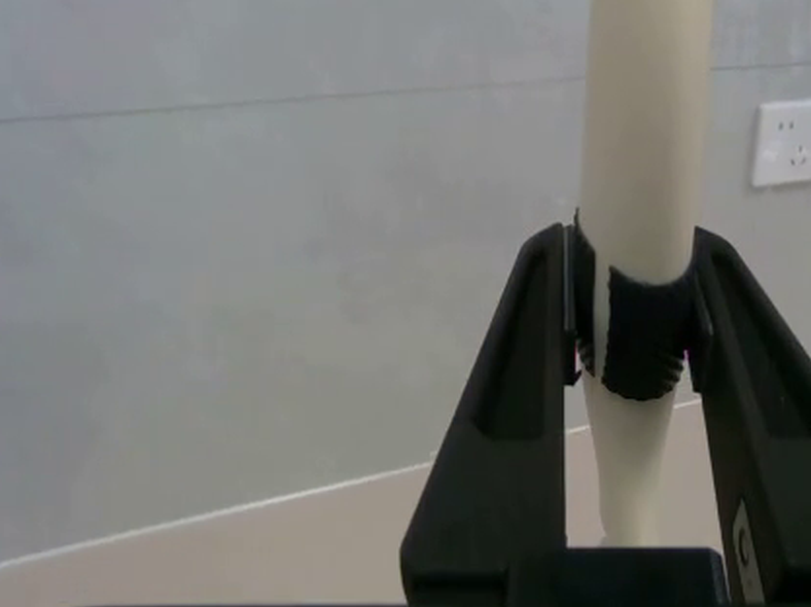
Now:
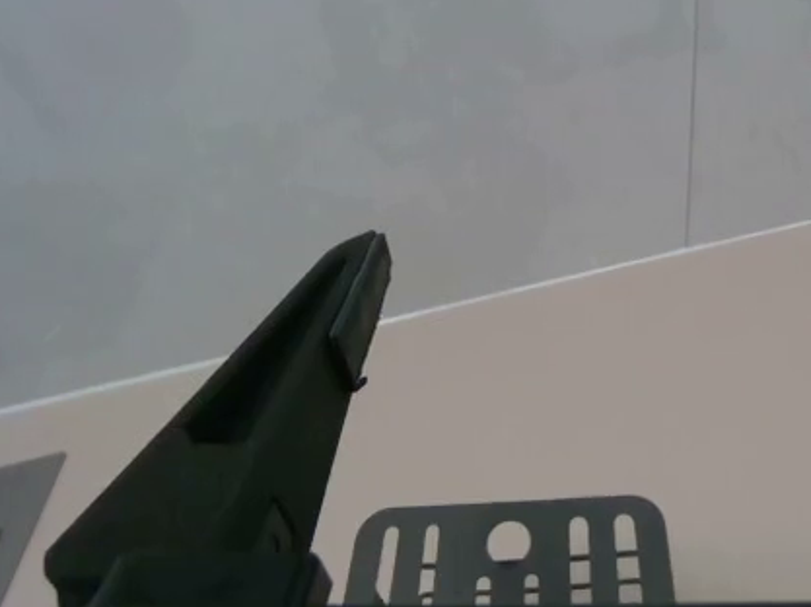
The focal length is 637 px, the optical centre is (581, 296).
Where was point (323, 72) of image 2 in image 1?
[319, 254]
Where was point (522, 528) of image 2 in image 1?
out of view
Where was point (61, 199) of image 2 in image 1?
[46, 364]
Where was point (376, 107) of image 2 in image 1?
[364, 284]
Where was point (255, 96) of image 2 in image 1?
[252, 273]
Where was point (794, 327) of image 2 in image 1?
hidden
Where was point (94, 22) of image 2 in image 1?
[113, 210]
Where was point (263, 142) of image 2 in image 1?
[254, 314]
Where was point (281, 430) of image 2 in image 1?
on the gripper
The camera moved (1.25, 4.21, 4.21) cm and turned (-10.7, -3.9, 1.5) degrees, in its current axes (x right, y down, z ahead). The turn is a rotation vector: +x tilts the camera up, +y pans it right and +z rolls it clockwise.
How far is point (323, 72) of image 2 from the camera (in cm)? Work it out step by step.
Same point in image 1: (319, 254)
Lens distortion: small
Corrected for the turn = (319, 254) rotated by (10.7, 3.9, -1.5) degrees = (359, 141)
Shift in y = 141 − 72 = 69 px
Pixels from centre = 141 − 296 = -155 px
Depth = (focal length × move down − pixels from centre × move ahead) / shift = (637 × 4.21 − (-155) × 4.21) / 69 = (2681.77 − (-652.55)) / 69 = 3334.32 / 69 = 48.3 cm
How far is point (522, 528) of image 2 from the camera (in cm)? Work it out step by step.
Same point in image 1: out of view, so can't triangulate
Estimated depth ≈ 22.8 cm
